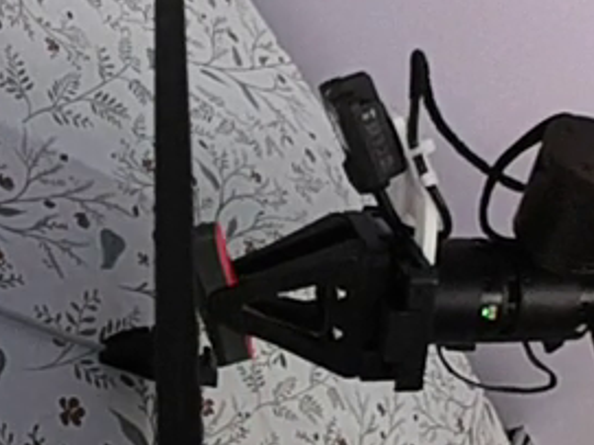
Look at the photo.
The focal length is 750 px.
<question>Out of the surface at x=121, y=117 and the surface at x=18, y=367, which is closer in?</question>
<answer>the surface at x=18, y=367</answer>
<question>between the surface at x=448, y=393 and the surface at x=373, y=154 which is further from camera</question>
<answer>the surface at x=448, y=393</answer>
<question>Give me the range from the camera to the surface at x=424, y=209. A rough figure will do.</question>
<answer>about 35 cm</answer>
